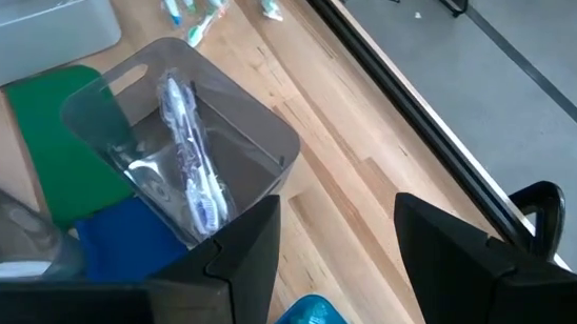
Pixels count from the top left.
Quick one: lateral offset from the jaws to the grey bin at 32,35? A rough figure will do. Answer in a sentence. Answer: Measured left/right from the fingertips, the grey bin at 32,35 sits 318 millimetres left.
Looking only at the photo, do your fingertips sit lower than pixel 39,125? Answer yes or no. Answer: Yes.
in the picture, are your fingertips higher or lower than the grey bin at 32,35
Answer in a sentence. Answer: The fingertips are lower in the picture.
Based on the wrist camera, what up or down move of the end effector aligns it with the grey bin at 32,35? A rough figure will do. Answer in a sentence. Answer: The gripper-frame vertical offset from the gripper line to the grey bin at 32,35 comes out to 40 millimetres up.
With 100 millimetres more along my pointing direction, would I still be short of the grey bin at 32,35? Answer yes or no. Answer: yes
